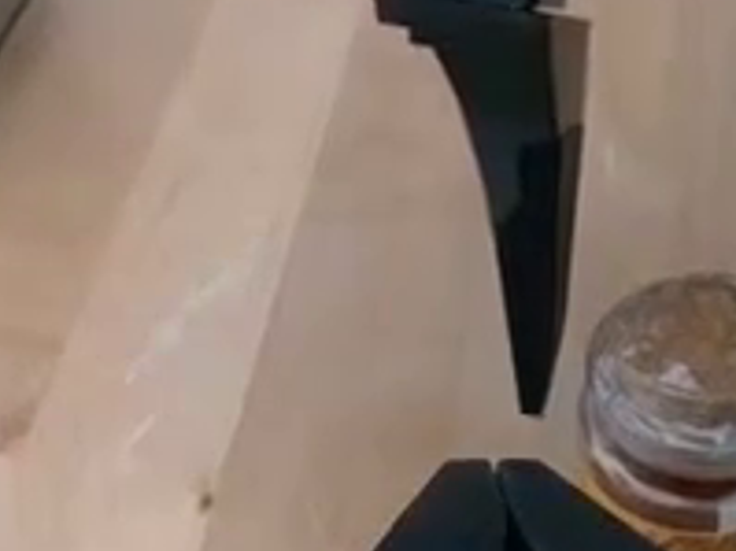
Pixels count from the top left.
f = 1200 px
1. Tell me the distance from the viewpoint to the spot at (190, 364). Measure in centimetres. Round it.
Approximately 27 cm.
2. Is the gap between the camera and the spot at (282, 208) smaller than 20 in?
Yep.
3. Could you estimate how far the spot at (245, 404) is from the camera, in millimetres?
Approximately 265 mm.
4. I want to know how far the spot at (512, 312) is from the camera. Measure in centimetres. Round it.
Approximately 21 cm.
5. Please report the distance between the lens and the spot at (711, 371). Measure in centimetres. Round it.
Approximately 19 cm.
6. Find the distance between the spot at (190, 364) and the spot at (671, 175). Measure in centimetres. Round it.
Approximately 13 cm.
